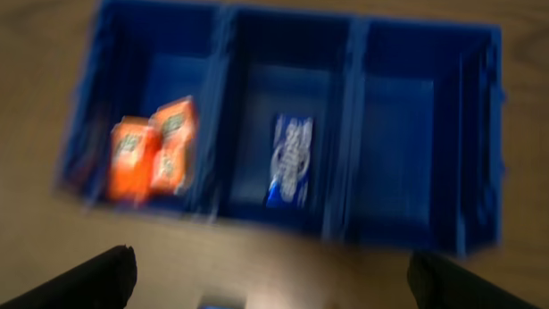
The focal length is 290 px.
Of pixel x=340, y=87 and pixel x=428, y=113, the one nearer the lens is pixel x=340, y=87.
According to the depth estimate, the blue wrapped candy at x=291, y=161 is 24.6 centimeters from the camera.
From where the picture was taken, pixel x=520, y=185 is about 26.8 centimeters away.
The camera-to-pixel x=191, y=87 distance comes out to 29.0 centimeters.
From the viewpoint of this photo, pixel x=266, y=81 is 28.9 centimeters away.
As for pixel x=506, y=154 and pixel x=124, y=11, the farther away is pixel x=506, y=154.
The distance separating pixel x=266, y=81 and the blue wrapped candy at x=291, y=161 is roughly 9.1 centimeters.
